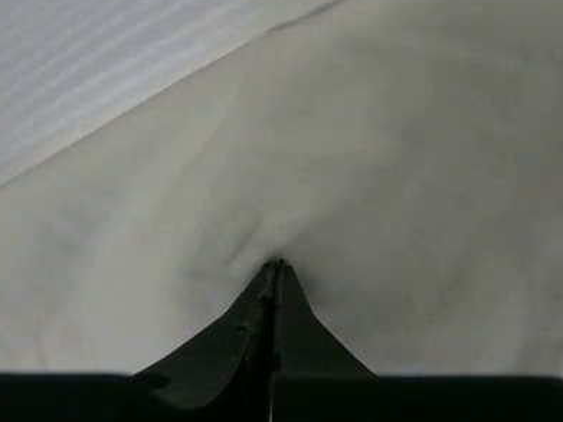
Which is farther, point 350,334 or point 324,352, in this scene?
point 350,334

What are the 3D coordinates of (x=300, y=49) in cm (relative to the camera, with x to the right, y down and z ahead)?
(0.4, -3.7, 13.0)

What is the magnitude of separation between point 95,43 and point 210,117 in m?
0.033

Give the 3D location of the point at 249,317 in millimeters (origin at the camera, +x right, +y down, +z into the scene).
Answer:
(-6, 20, 106)

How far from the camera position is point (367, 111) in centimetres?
13.2

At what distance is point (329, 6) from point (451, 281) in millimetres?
74

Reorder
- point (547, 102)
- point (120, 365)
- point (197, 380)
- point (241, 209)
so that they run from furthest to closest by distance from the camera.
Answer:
point (120, 365), point (241, 209), point (547, 102), point (197, 380)

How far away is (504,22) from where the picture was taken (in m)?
0.121

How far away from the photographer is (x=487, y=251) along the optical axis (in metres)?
0.139

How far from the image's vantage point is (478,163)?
0.132 metres

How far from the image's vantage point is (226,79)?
5.35 inches

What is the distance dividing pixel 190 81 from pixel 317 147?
3.5 centimetres

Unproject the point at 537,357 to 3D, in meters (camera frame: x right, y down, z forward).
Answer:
(0.068, 0.039, 0.146)

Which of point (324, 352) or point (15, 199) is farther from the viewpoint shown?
point (15, 199)

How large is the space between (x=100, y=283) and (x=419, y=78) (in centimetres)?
10.2

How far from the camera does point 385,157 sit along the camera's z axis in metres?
0.136

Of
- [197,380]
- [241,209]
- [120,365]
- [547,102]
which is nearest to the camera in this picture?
[197,380]

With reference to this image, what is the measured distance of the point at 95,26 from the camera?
13.7 cm

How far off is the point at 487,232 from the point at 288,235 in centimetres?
5.0

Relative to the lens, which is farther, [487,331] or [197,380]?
[487,331]

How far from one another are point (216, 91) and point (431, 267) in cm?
6.9

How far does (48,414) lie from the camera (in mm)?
33

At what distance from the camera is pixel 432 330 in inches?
5.90
